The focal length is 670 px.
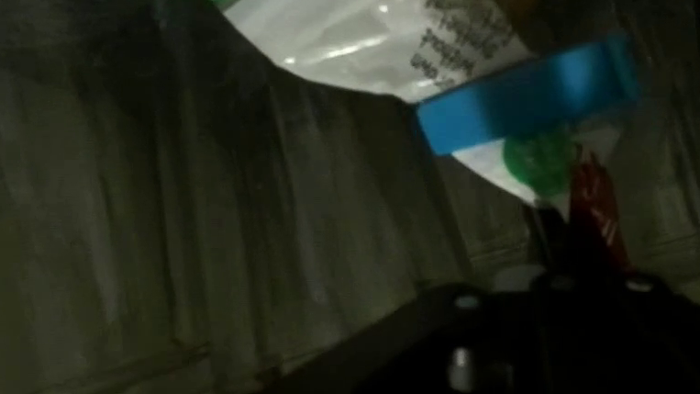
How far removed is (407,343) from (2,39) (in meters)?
0.18

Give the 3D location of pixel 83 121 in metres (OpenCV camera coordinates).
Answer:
(-0.084, -0.024, 0.227)

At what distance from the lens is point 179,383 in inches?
8.88

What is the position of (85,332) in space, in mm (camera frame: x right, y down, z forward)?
(-76, 39, 207)

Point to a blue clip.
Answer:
(528,96)

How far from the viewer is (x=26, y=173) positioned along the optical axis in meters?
0.22

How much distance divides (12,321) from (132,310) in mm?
35

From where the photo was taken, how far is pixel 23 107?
0.22 metres

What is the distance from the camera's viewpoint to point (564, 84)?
0.13 meters

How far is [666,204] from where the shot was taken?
0.943 feet

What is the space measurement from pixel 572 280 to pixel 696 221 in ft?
0.65

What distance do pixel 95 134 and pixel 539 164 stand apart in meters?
0.15

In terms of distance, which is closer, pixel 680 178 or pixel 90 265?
pixel 90 265

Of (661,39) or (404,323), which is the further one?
(661,39)

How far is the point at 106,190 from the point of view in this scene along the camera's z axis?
0.748 ft

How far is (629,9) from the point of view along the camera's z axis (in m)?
0.29

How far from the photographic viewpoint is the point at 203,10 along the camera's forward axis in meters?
0.23
